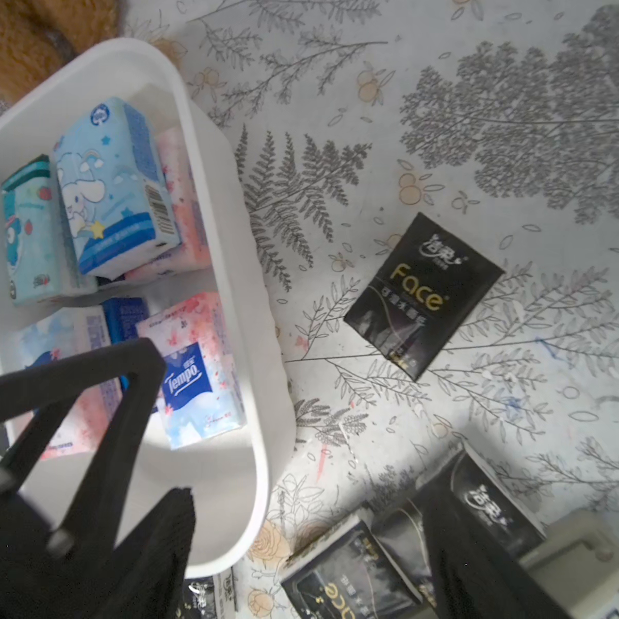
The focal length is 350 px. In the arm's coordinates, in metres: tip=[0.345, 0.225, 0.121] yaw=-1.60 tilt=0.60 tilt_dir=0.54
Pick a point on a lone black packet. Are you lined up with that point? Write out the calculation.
Lone black packet: at (423, 295)
Where the gripper would land if it went straight down: (375, 412)
Error right in the image ≈ 0.026 m
Error up in the image ≈ 0.060 m
Image right, in the arm's axes = (cos(yaw), sin(yaw)) = (cos(-1.60), sin(-1.60)) = (-0.029, -1.000)
Image up, in the arm's axes = (-sin(yaw), cos(yaw)) = (1.000, -0.029)
Move = error right × image right + error up × image up = 0.026 × (-0.029, -1.000) + 0.060 × (1.000, -0.029) = (0.059, -0.028) m
Target = tip + move = (0.345, 0.225) + (0.059, -0.028) = (0.404, 0.197) m
Length of the move = √(0.059² + (-0.028)²) = 0.065 m
Lined up (within 0.02 m)? 0.065 ≥ 0.02, so no
